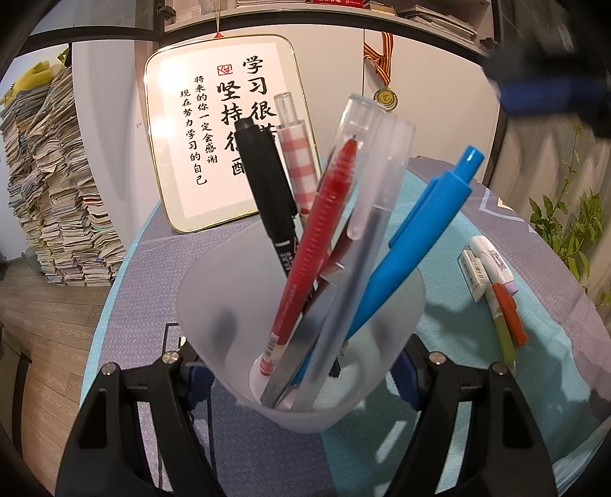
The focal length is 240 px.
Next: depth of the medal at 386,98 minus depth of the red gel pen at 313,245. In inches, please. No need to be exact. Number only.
16
